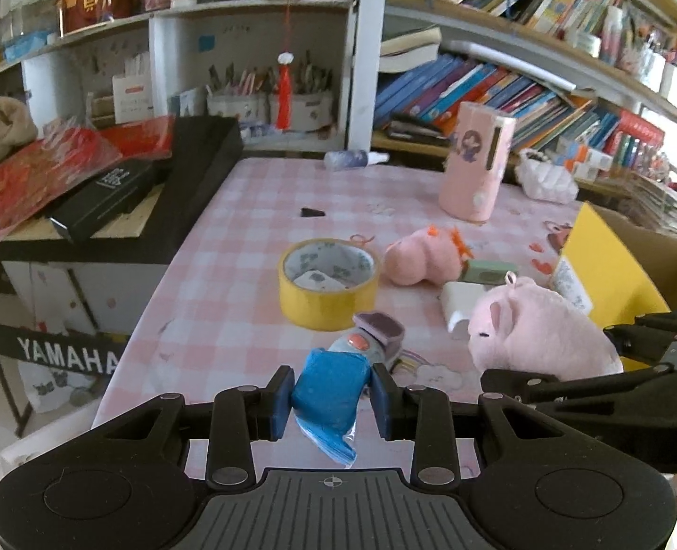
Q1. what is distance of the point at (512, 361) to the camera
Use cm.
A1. 17.1cm.

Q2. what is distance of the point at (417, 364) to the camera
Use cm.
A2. 28.0cm.

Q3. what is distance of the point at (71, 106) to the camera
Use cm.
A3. 71.5cm.

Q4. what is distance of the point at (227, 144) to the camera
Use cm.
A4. 55.1cm.

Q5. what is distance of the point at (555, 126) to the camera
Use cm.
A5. 64.2cm.

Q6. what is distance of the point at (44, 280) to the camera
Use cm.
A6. 84.1cm.

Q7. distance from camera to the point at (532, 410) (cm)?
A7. 8.1cm.

